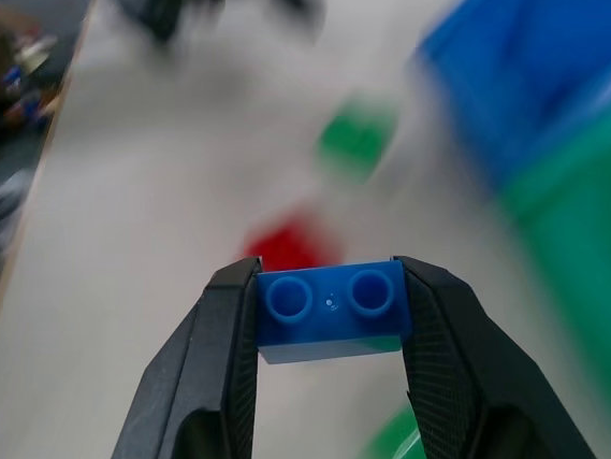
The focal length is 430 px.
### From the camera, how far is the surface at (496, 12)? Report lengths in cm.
23.8

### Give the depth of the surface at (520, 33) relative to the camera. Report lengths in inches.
9.8

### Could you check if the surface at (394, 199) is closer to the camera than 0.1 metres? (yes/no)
No

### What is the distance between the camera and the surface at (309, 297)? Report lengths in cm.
8.6

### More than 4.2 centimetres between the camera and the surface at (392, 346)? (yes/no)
Yes

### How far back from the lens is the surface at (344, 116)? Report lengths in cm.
25.0

